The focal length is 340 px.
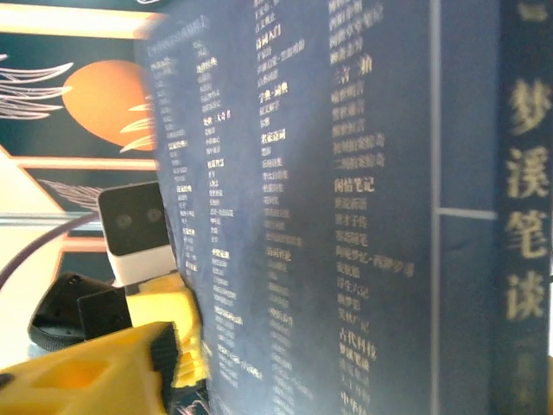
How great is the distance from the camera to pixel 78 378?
0.235 ft

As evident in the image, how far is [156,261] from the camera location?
0.214 meters

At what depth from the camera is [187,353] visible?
5.54 inches

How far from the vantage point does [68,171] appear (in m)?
0.810

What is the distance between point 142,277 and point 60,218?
0.933 m

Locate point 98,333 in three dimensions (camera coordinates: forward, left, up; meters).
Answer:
(0.187, 0.099, -0.067)

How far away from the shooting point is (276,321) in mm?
95

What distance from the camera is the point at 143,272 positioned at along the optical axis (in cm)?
21.1

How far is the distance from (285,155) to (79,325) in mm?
238

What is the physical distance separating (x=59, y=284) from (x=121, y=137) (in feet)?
1.763

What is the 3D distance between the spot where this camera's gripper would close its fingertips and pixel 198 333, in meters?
0.055

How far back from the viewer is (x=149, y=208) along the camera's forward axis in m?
0.215

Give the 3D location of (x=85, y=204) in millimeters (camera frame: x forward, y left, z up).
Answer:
(942, 531, 19)

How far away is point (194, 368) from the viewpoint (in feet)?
0.485

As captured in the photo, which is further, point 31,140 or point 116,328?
point 31,140

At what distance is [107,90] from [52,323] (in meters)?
0.497

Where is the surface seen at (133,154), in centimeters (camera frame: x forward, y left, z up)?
(76.8, 32.2, 12.8)

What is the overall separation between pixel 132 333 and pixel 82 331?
205 mm

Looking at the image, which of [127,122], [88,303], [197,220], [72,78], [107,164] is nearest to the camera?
[197,220]

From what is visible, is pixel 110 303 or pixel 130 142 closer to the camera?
pixel 110 303

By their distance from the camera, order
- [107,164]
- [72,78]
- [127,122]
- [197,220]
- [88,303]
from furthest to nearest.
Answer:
[107,164] > [127,122] > [72,78] > [88,303] > [197,220]

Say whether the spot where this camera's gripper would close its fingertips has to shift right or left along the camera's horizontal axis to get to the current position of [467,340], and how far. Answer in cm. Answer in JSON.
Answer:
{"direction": "right", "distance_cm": 2.9}

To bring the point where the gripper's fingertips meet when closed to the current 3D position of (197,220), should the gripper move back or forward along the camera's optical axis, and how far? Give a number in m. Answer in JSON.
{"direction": "forward", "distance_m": 0.031}

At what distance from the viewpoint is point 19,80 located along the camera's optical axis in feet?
1.915

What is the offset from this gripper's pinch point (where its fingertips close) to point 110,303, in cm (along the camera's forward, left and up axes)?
(9.8, 9.6, -1.8)

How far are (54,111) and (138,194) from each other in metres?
0.580

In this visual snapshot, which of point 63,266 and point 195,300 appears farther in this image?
point 63,266
